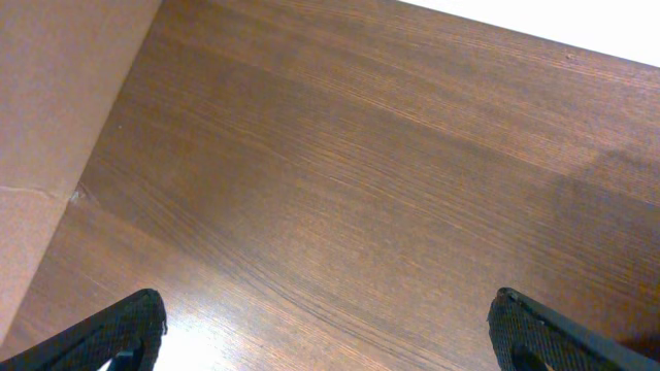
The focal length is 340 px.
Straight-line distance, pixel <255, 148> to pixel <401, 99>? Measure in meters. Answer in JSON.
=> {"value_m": 0.203}
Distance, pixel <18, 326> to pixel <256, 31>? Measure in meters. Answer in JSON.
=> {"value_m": 0.562}
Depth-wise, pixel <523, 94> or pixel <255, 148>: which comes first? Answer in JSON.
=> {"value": "pixel <523, 94>"}
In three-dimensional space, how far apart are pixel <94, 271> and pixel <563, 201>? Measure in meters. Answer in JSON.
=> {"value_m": 0.621}
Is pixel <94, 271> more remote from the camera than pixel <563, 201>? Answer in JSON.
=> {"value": true}
